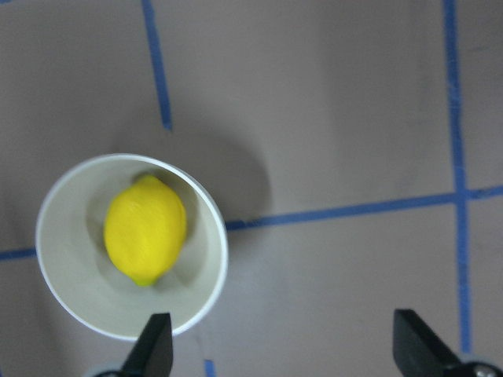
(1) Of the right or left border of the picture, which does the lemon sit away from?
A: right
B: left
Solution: A
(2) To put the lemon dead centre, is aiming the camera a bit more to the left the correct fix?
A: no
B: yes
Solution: B
